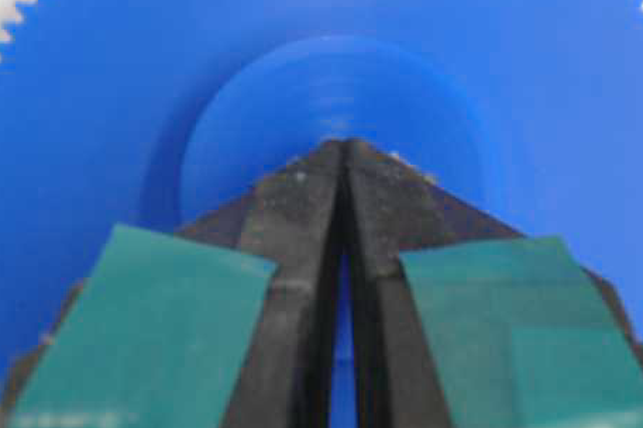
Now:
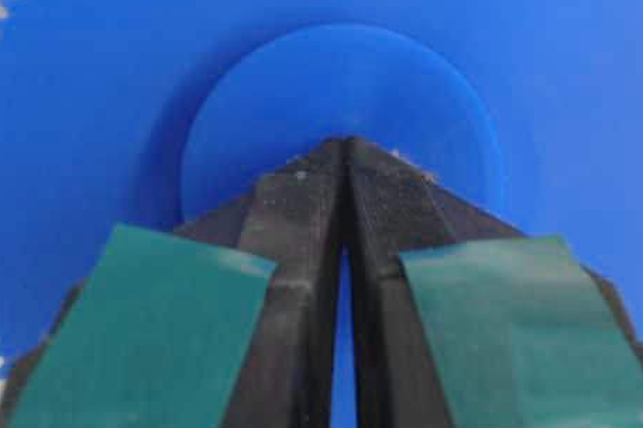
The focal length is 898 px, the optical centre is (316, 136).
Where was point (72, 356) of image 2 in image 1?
on the gripper
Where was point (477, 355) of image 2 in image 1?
on the gripper
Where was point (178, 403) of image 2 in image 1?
on the gripper
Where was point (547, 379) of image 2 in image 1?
on the gripper
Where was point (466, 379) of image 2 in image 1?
on the gripper
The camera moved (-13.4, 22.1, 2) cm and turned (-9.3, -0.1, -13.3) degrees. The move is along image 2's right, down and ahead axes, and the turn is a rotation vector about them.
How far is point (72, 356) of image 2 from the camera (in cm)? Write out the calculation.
Same point in image 1: it moves with the camera, so can't triangulate
Depth by eye: about 7.1 cm
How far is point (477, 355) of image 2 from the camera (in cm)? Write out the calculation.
Same point in image 1: it moves with the camera, so can't triangulate
Depth by eye: about 7.2 cm
